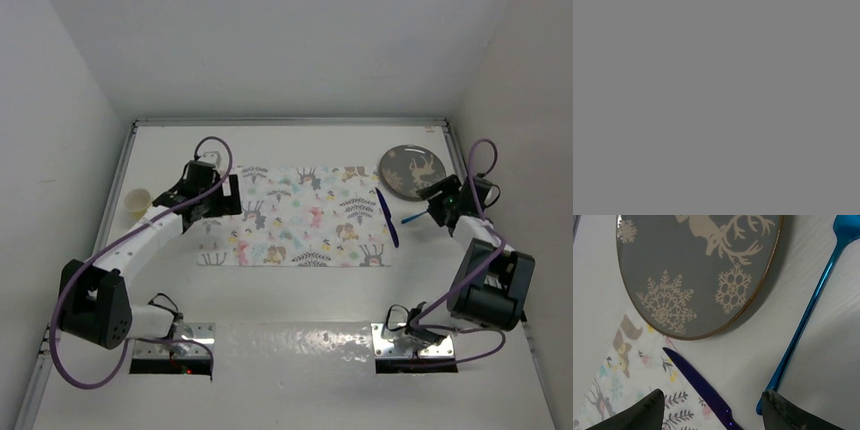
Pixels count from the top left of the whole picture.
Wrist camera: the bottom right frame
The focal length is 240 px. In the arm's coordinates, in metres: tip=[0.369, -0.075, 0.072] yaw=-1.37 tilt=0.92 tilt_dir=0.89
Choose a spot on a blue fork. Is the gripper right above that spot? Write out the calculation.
Blue fork: pixel (811, 307)
Going straight down, the gripper lands at: (773, 370)
Offset right in the picture ≈ 0.029 m
Offset up in the picture ≈ 0.053 m
Picture right, in the arm's axes = (cos(yaw), sin(yaw)) = (cos(-1.37), sin(-1.37)) = (0.199, -0.980)
Picture up, in the arm's axes = (-sin(yaw), cos(yaw)) = (0.980, 0.199)
Move = offset right · picture right + offset up · picture up = 0.029 · (0.199, -0.980) + 0.053 · (0.980, 0.199) = (0.058, -0.018) m
Target = tip + move = (0.369, -0.075) + (0.058, -0.018) = (0.427, -0.093) m
Distance to move = √(0.058² + (-0.018)²) = 0.061 m
Lined up (within 0.02 m)? 0.061 ≥ 0.02, so no
